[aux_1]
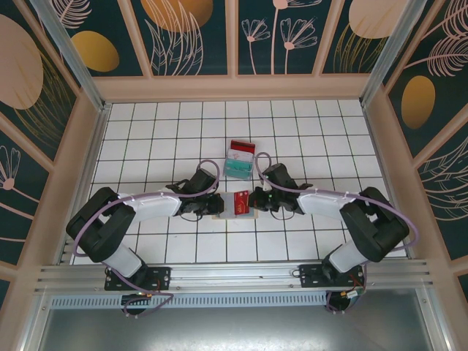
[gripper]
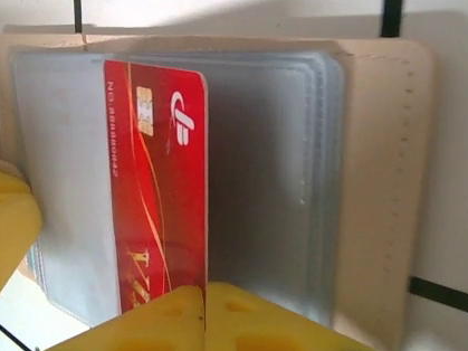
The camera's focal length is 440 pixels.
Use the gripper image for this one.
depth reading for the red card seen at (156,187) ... 3.9 inches.
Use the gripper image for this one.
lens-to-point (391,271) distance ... 3.6 inches.
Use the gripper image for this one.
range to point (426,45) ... 3.2 inches.
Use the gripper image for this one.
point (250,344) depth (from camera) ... 2.9 inches.
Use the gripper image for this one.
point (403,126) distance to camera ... 3.3 inches.
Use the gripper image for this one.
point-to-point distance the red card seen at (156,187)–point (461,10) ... 2.7 inches.
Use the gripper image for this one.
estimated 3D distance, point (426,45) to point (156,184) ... 2.4 inches.
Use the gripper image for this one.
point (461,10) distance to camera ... 3.1 inches.
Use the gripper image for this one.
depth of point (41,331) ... 7.9 inches.
